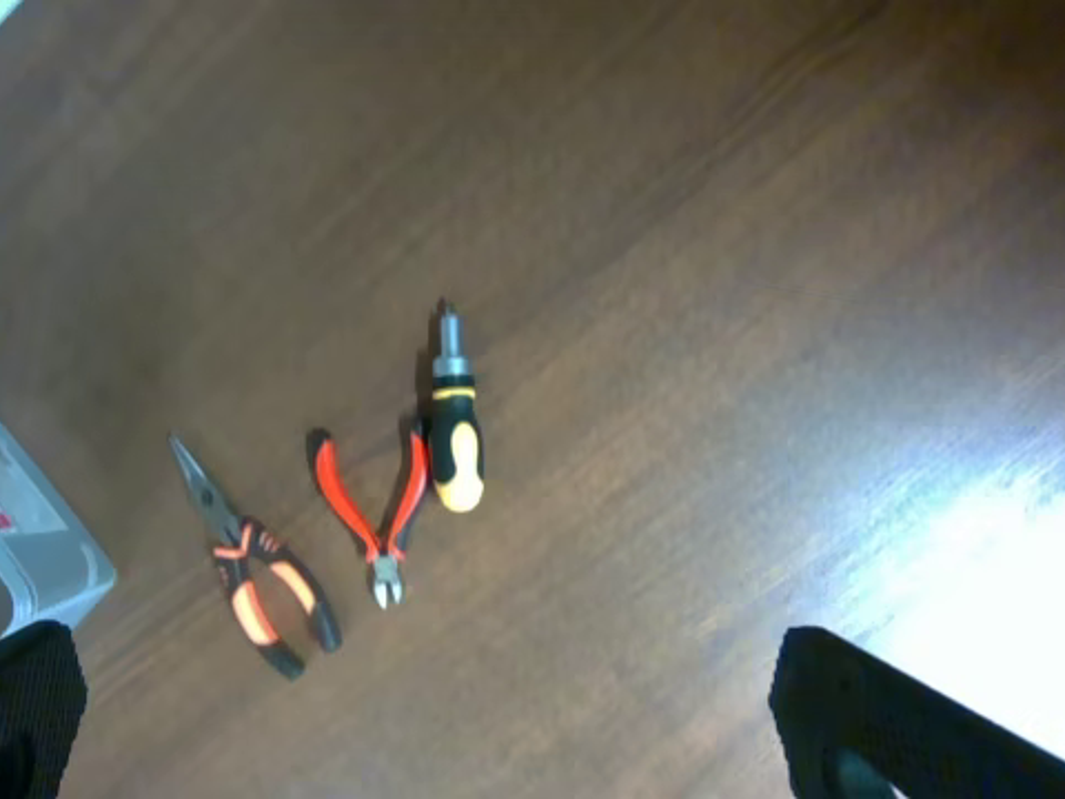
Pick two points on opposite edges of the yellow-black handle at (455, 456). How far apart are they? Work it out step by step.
Real span ~ 7.4 cm
Opposite edges: (455, 378), (455, 511)
Apparent span = 511 - 378 = 133 px
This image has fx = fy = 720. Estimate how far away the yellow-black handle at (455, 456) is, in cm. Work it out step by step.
Distance from the camera = focal length * real span / apparent span = 720 * 7.4 / 133 = 40.1 cm
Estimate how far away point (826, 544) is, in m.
0.384
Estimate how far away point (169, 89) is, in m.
0.480
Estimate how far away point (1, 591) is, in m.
0.481
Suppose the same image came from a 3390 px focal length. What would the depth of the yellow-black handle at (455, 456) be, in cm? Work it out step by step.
Distance from the camera = focal length * real span / apparent span = 3390 * 7.4 / 133 = 188.6 cm
